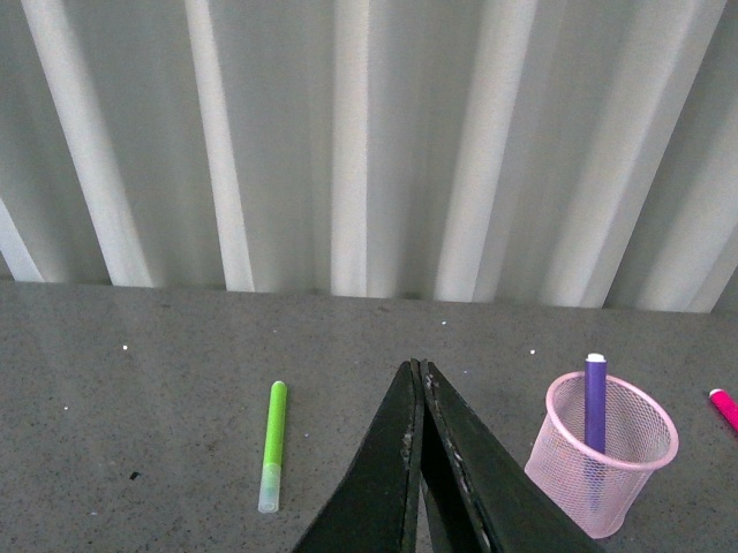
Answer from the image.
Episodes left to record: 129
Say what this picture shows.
A dark gripper reaches over a speckled grey surface with a green marker, a pink mesh cup holding a purple marker, and part of a pink-red marker at the right edge.

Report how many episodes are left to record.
129 episodes

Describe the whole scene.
A dark grey, speckled surface stretches back to a pale pleated curtain. A green marker lies on the left, while a pink mesh cup on the right holds a purple marker, with a pink-red marker partly visible beyond it. The dark jaws of a gripper come in from the bottom.

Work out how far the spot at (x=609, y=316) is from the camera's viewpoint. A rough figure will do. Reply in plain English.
Its depth is about 63 centimetres.

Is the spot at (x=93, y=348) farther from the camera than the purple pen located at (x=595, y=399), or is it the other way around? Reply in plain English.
The farther one is the spot at (x=93, y=348).

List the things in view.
Green marker, purple marker, pink-red marker, pink mesh cup, pale curtain, dark gripper

